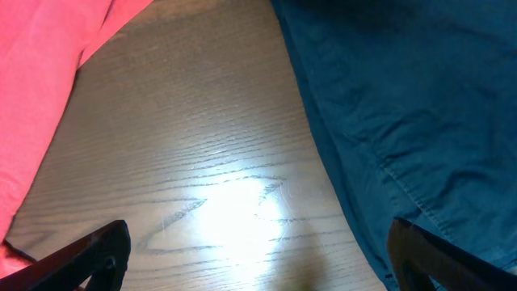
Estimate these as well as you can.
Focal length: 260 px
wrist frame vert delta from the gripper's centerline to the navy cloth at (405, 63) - 4 cm up
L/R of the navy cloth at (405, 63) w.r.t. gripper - right
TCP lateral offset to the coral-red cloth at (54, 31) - 19 cm left
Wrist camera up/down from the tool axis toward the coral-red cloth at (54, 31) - up
